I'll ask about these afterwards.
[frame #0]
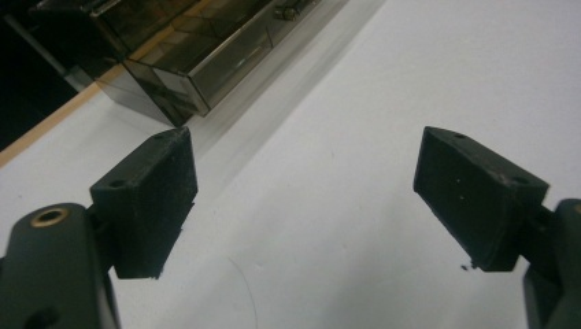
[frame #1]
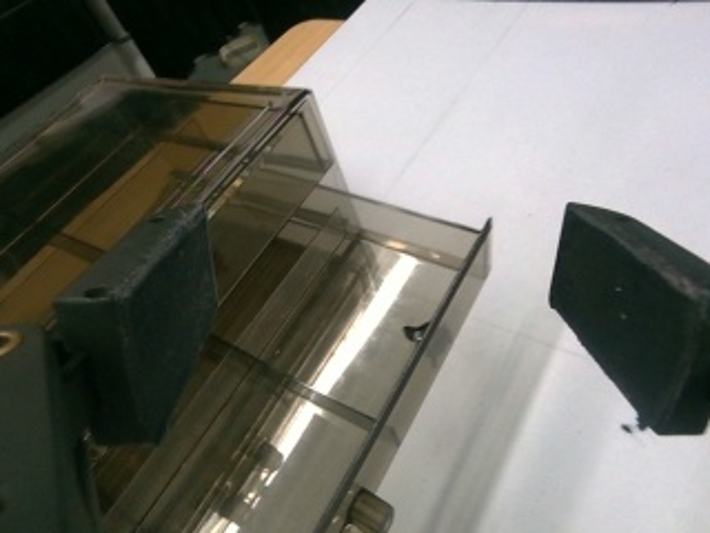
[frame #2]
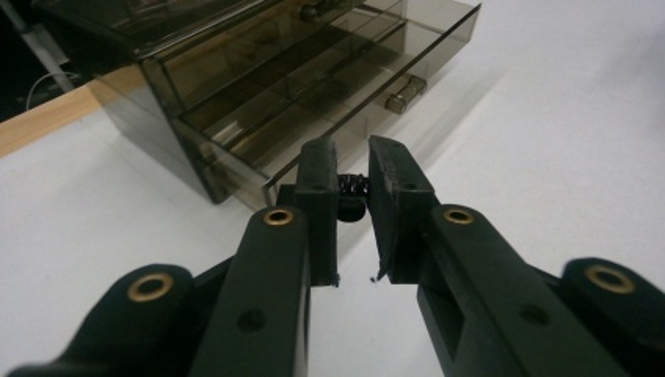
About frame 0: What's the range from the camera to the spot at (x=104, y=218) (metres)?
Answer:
0.071 m
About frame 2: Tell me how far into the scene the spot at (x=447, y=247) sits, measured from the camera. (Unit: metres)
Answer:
0.070 m
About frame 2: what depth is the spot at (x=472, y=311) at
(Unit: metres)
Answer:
0.059 m
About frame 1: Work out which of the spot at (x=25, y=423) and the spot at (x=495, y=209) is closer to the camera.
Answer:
the spot at (x=25, y=423)
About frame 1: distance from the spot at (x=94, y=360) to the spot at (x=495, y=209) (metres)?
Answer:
0.342 m
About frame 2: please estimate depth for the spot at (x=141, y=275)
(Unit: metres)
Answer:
0.062 m
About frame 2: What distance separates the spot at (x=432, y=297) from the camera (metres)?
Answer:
0.082 m
